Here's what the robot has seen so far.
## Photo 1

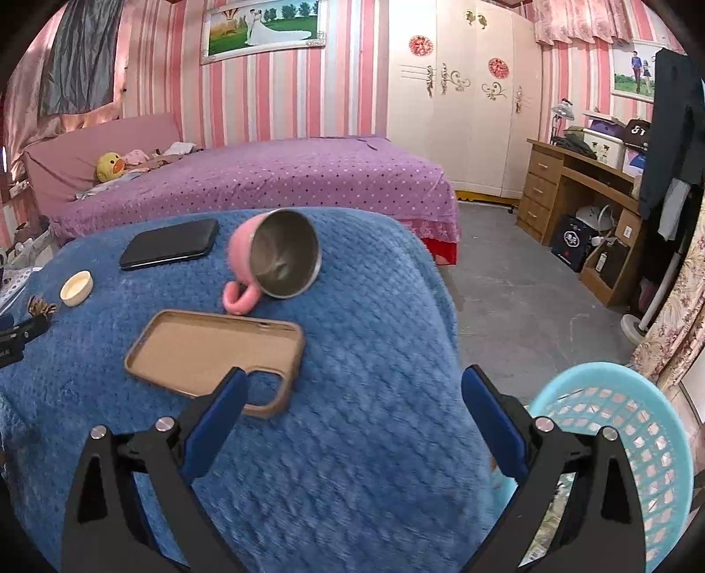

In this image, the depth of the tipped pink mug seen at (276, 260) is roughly 11 inches.
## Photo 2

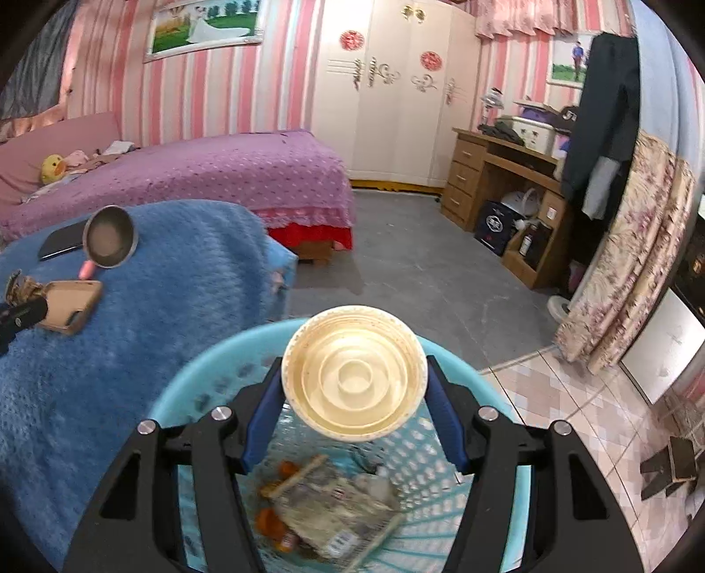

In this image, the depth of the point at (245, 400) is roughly 3 inches.
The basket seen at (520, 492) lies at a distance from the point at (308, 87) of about 121 inches.
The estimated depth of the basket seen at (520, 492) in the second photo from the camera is 4 inches.
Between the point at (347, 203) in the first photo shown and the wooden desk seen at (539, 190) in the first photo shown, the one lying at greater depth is the wooden desk seen at (539, 190) in the first photo shown.
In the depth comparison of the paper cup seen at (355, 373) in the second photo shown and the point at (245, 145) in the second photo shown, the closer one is the paper cup seen at (355, 373) in the second photo shown.
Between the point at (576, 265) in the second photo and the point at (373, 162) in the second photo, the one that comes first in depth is the point at (576, 265) in the second photo.
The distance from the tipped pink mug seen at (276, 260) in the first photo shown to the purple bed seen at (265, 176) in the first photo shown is 28 inches.
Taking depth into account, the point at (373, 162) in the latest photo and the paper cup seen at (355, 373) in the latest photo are 98 inches apart.
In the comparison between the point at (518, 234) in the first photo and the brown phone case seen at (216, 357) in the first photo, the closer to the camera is the brown phone case seen at (216, 357) in the first photo.
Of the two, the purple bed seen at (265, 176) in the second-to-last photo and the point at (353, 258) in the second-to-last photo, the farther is the purple bed seen at (265, 176) in the second-to-last photo.
